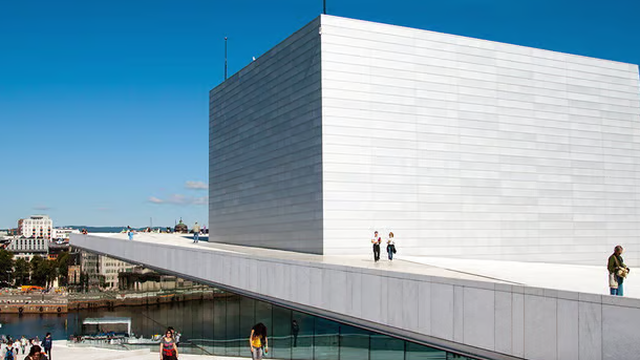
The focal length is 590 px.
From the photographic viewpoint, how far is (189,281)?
3436cm

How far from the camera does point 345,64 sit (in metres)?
30.8

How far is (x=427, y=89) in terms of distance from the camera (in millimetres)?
32382

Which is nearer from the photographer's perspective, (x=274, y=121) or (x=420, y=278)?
(x=420, y=278)

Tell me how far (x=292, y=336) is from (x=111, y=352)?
11.9 meters

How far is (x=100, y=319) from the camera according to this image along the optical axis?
5058cm

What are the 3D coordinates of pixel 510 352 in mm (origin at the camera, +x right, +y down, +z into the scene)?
(4577, 4146, 14254)

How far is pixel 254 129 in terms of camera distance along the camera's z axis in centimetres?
3869

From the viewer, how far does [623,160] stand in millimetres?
37398

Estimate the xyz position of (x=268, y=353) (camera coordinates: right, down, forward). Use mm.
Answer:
(-1833, 6096, 20464)

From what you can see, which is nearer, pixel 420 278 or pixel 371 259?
pixel 420 278

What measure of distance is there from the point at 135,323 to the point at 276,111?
23.4 meters

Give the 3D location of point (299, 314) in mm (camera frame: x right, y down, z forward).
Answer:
(-839, 5462, 23732)

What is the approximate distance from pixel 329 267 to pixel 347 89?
39.6 ft

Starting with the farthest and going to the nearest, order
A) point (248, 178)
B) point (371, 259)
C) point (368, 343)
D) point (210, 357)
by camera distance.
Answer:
1. point (248, 178)
2. point (371, 259)
3. point (210, 357)
4. point (368, 343)

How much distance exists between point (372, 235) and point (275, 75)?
11.7 metres

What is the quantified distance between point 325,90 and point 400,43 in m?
5.21

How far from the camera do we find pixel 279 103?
35114 millimetres

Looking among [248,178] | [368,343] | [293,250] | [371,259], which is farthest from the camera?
[248,178]

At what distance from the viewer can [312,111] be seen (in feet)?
102

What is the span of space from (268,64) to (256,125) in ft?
13.5

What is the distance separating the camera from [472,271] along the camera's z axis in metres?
20.6

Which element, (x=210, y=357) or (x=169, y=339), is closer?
(x=169, y=339)
